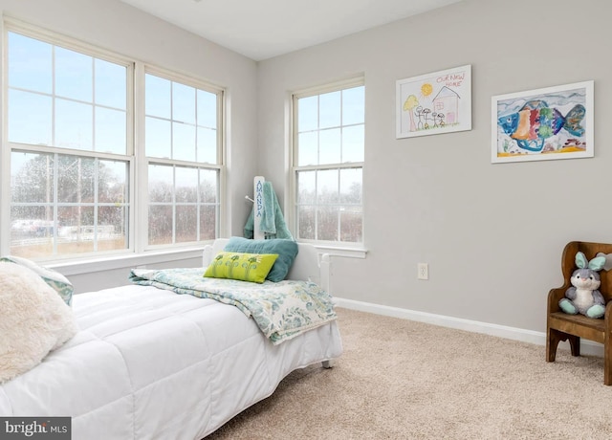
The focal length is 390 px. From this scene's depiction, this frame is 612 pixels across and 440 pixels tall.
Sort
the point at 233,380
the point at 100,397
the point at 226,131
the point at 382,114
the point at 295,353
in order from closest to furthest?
1. the point at 100,397
2. the point at 233,380
3. the point at 295,353
4. the point at 382,114
5. the point at 226,131

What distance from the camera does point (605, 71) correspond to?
2457 mm

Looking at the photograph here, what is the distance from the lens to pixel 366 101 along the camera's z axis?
138 inches

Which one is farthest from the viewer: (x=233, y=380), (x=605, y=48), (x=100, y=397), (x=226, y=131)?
(x=226, y=131)

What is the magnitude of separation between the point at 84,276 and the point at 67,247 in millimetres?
258

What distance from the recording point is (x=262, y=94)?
423cm

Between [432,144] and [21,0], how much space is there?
3.02m

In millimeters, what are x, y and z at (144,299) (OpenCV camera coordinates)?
(-780, 387, 1897)

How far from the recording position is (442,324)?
10.2 feet

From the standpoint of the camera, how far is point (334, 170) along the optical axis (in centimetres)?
384

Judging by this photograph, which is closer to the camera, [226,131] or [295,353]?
[295,353]

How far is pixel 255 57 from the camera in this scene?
4.14 metres

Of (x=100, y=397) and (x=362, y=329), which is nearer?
(x=100, y=397)

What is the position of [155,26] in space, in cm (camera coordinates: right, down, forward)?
(-125, -161, 326)

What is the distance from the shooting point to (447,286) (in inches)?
123

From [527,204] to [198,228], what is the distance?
9.23 feet

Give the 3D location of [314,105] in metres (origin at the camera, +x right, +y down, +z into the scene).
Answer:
(0.08, -1.16, 3.99)

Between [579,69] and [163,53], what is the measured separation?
312 centimetres

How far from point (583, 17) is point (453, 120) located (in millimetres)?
976

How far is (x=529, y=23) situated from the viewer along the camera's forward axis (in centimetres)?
271

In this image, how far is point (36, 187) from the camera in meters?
2.70

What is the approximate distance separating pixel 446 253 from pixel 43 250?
117 inches

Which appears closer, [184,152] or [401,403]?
[401,403]
